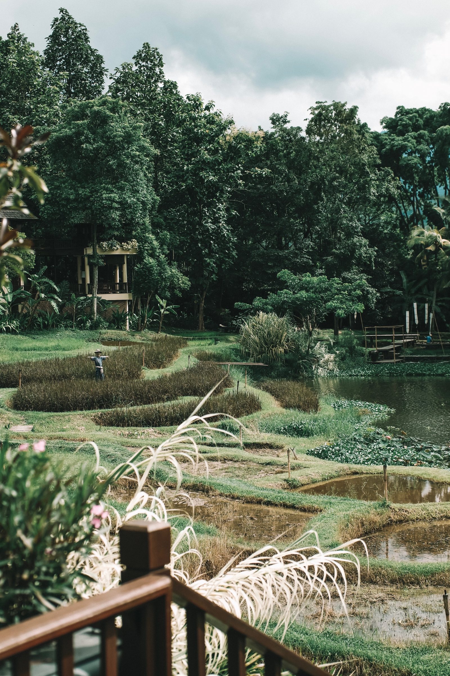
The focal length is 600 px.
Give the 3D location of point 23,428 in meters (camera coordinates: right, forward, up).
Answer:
(-3.66, 10.94, -1.64)

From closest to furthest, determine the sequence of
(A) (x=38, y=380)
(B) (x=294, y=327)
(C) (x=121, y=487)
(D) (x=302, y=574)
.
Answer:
(D) (x=302, y=574) → (C) (x=121, y=487) → (A) (x=38, y=380) → (B) (x=294, y=327)

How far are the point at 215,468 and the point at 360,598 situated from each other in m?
4.78

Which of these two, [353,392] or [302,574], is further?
[353,392]

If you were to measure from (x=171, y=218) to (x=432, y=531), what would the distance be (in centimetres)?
2297

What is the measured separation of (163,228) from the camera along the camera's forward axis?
1114 inches

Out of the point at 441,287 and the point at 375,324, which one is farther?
the point at 375,324

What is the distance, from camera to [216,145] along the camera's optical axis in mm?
27031

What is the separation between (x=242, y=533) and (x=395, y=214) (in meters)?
28.0

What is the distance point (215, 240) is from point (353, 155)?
7.52 meters

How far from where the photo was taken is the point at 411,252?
31.3 metres

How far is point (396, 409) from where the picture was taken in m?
14.9

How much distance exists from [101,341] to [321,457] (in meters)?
13.2

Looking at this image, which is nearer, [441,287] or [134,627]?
[134,627]

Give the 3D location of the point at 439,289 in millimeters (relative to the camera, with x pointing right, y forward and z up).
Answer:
(10433, 29328, 2360)

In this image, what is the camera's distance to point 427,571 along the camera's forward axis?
5477mm

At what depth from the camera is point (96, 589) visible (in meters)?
2.25

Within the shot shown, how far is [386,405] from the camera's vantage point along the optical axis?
50.6 feet

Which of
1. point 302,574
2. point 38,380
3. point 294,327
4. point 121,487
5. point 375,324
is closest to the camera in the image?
point 302,574

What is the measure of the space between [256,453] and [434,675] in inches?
271

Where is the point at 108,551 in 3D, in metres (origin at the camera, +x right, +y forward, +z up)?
(-0.47, 2.45, -0.87)

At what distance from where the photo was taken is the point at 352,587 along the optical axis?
17.0 feet

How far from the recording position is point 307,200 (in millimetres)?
29156
